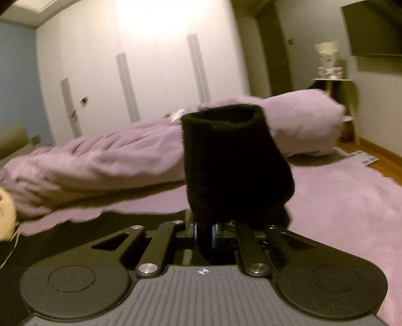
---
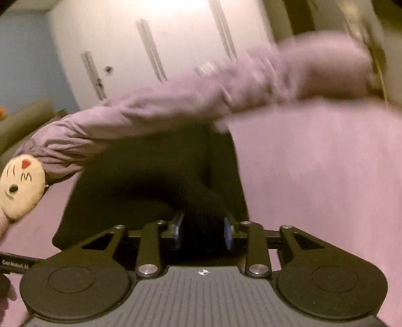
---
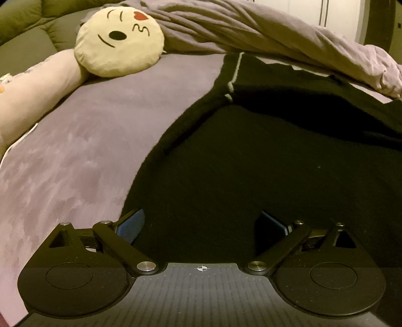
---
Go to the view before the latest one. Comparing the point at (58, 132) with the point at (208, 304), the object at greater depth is the point at (58, 132).
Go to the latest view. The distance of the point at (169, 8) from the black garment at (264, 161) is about 0.67 metres.
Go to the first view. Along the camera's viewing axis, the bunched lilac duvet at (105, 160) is 0.49 metres out.
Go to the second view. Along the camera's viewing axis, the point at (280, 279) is 0.05 metres out.
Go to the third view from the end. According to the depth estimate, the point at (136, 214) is 0.41 metres from the camera.
